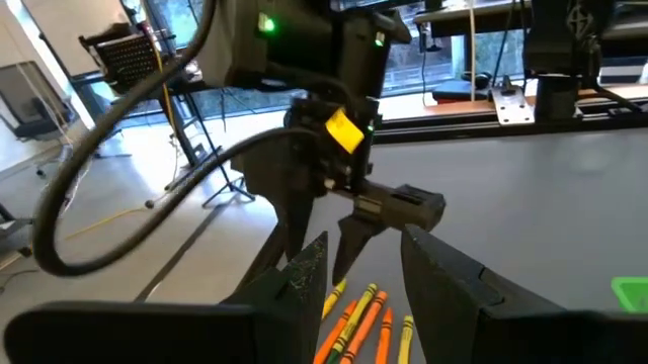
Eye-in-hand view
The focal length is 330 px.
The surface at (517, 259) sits 328 millimetres from the camera.
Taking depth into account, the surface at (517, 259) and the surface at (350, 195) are 203 millimetres apart.
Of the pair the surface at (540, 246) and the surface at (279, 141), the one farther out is the surface at (540, 246).
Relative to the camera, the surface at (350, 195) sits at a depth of 249 millimetres.
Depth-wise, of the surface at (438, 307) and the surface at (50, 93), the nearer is the surface at (438, 307).
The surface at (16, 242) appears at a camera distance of 2339 millimetres.
